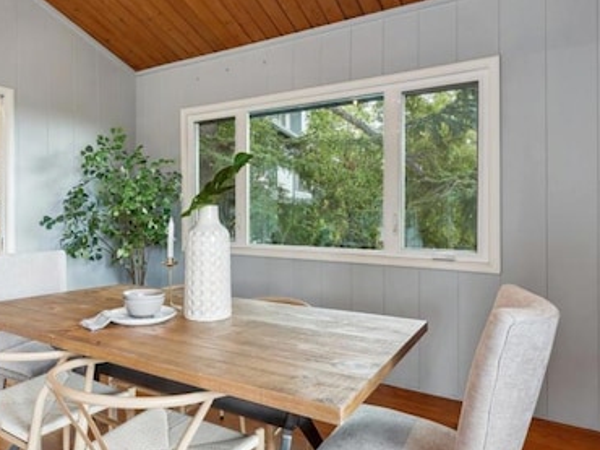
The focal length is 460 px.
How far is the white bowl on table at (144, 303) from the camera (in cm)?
170.6
